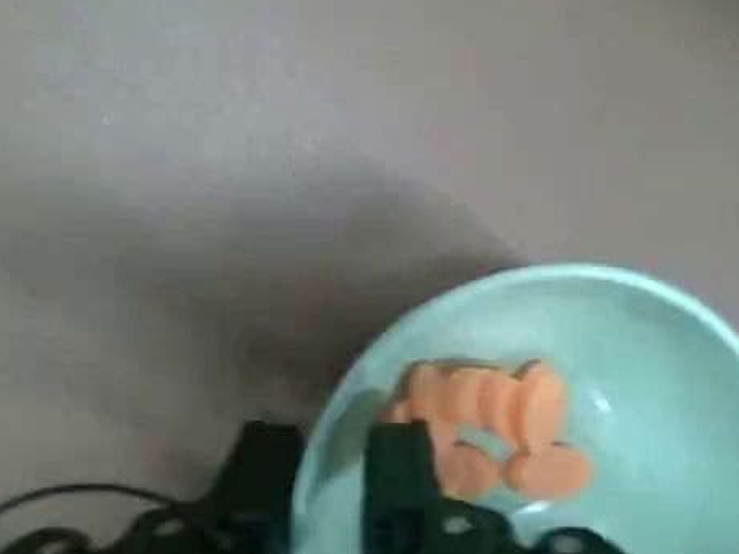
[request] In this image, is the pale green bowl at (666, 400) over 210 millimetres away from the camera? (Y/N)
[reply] N.
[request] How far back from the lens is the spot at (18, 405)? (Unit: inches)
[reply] Approximately 7.0 inches.
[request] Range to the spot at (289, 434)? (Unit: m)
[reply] Approximately 0.137 metres.
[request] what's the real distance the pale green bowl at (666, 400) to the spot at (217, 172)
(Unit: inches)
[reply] Approximately 5.5 inches.
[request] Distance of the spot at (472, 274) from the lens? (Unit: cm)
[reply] Approximately 19.1 centimetres.
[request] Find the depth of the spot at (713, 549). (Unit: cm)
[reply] Approximately 15.8 centimetres.
